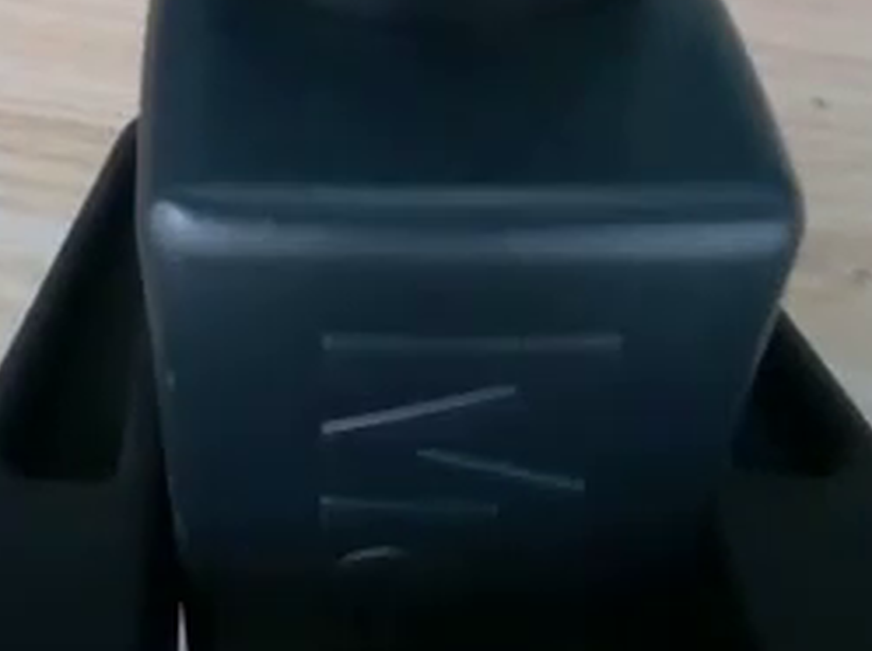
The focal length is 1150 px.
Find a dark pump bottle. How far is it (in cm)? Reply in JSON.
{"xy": [471, 201], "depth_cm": 6.0}
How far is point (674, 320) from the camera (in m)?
0.062
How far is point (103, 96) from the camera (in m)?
0.218
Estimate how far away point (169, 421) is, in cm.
6.8
